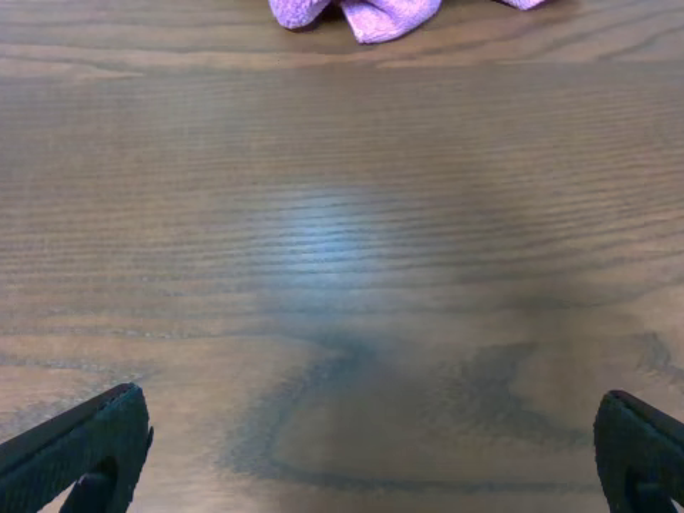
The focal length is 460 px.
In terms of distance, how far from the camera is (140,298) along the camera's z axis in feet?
0.680

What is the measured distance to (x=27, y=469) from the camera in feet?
0.220

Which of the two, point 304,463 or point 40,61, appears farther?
point 40,61

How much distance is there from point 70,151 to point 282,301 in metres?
0.145

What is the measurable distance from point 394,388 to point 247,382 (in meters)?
0.059

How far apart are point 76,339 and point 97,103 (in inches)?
5.62

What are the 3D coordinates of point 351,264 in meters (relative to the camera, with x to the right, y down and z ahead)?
(0.004, 0.004, 0.215)

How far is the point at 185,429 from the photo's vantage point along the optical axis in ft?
0.590

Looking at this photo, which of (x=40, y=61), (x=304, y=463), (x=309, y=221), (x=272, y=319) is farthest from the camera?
(x=40, y=61)

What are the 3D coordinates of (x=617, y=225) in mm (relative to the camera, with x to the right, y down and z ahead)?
(139, -15, 225)

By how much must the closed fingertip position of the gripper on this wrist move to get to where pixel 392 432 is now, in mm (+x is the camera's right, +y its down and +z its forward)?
(15, 34, 83)

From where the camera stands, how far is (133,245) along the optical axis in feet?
0.724

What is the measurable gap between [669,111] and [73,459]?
32.8 cm

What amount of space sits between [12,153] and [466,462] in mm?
267

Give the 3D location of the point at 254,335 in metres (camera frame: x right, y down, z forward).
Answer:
(-0.037, 0.033, 0.198)

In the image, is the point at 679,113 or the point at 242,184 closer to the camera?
the point at 242,184

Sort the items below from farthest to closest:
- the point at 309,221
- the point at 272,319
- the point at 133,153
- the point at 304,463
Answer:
the point at 133,153 > the point at 309,221 > the point at 272,319 > the point at 304,463

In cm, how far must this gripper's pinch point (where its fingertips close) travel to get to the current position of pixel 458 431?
9.8

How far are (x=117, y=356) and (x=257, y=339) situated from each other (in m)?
0.057

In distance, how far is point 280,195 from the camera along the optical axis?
0.769 ft

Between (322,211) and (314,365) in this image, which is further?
(322,211)

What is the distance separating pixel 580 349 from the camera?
0.634 feet

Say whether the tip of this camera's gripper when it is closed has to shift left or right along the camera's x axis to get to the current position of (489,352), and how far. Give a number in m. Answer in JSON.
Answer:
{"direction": "right", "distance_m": 0.058}

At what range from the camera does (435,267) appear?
21.4cm

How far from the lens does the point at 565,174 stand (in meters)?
0.241

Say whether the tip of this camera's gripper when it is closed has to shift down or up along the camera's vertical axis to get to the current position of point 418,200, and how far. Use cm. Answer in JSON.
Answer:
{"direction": "up", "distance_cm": 6.3}

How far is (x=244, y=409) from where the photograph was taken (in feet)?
0.600
